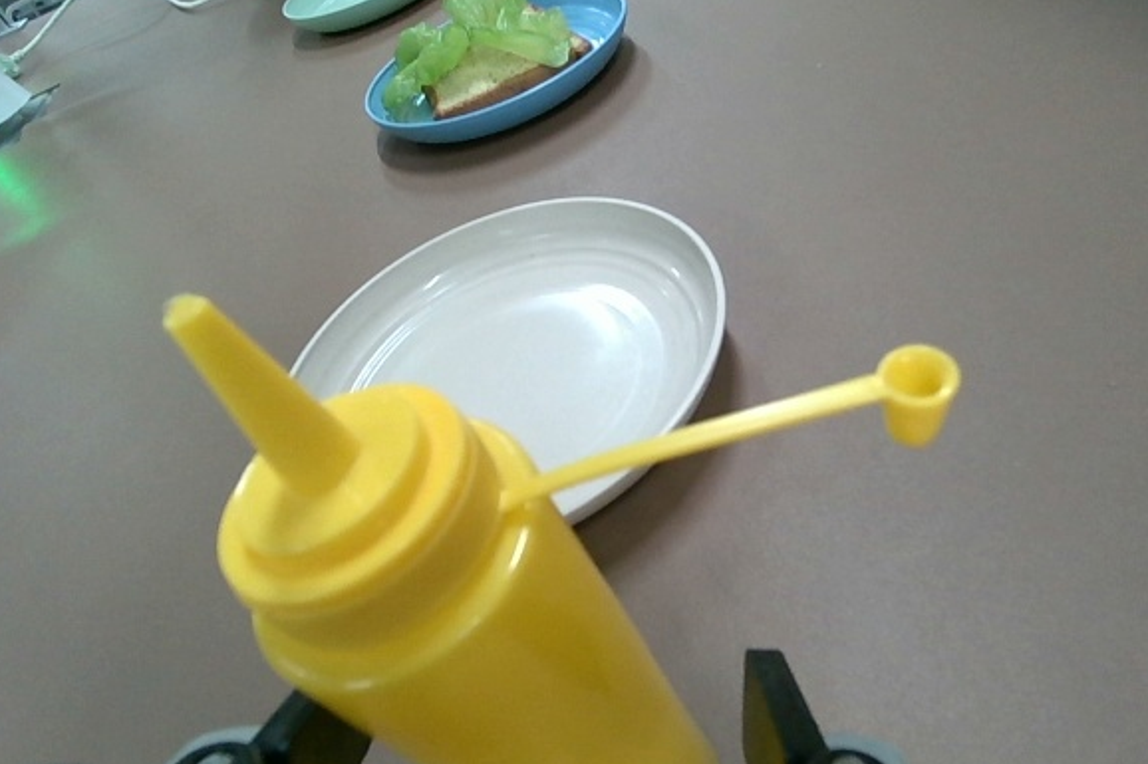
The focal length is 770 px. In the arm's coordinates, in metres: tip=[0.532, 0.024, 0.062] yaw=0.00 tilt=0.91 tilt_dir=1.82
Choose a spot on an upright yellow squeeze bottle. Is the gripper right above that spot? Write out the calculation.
Upright yellow squeeze bottle: pixel (471, 632)
Where the gripper would land: (562, 675)
Gap right in the image ≈ 0.012 m (as if seen from straight overhead; perspective puts the point's pixel left of the landing spot)
Gap up in the image ≈ -0.023 m (as if seen from straight overhead; perspective puts the point's pixel above the landing spot)
Image right, in the arm's axes = (cos(yaw), sin(yaw)) = (cos(0.00), sin(0.00)) = (1.000, 0.000)
Image up, in the arm's axes = (-sin(yaw), cos(yaw)) = (0.000, 1.000)
Move = gap right × image right + gap up × image up = 0.012 × (1.000, 0.000) + (-0.023) × (0.000, 1.000) = (0.012, -0.023) m
New position = tip + move = (0.532, 0.024) + (0.012, -0.023) = (0.544, 0.001) m
Distance to move = √(0.012² + (-0.023)²) = 0.026 m
Lined up (within 0.02 m)? 0.026 ≥ 0.02, so no
